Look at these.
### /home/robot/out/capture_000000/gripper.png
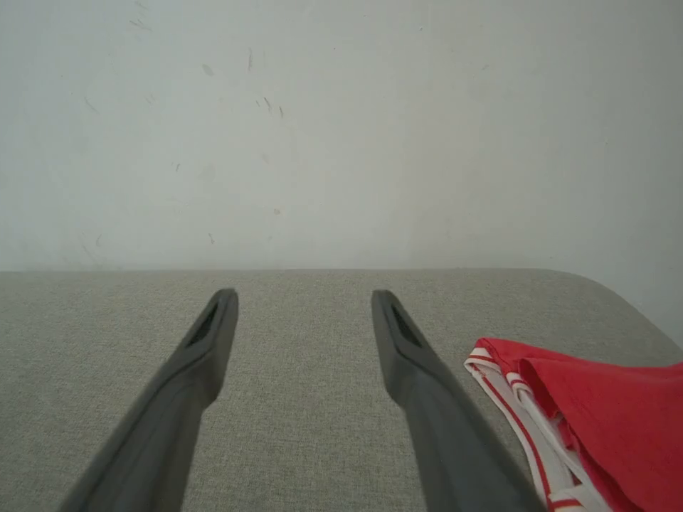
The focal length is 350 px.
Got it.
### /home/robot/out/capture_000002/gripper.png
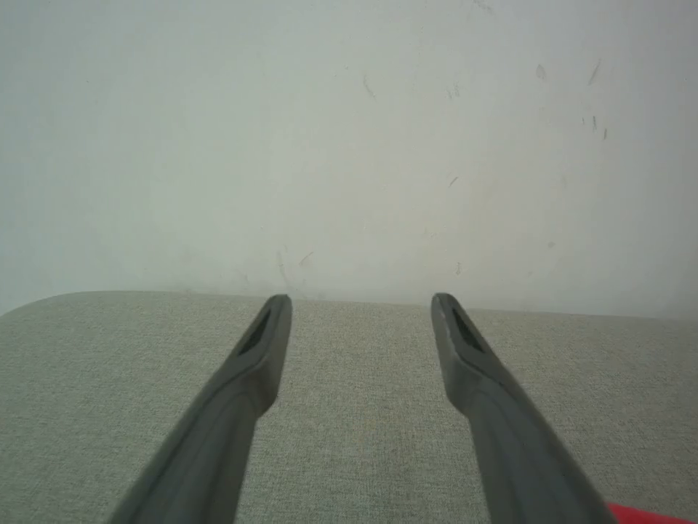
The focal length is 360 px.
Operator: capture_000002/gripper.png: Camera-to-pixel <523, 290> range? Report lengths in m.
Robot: 0.531 m.
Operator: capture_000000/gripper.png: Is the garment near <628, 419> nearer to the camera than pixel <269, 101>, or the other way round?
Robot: The garment near <628, 419> sits closer.
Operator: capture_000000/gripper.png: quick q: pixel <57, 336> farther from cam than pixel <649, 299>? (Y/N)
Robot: N.
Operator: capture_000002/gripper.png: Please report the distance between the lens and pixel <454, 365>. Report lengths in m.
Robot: It's about 0.076 m away.
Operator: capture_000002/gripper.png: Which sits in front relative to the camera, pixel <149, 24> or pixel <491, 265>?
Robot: Going with pixel <149, 24>.
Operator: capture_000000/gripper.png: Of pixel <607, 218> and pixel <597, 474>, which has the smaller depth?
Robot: Pixel <597, 474> is nearer the lens.
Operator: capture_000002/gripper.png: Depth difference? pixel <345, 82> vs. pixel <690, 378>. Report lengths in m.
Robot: By about 0.139 m.
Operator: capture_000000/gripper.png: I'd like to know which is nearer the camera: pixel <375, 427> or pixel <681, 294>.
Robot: pixel <375, 427>
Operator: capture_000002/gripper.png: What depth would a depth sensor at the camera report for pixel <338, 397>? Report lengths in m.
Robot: About 0.266 m from the camera.
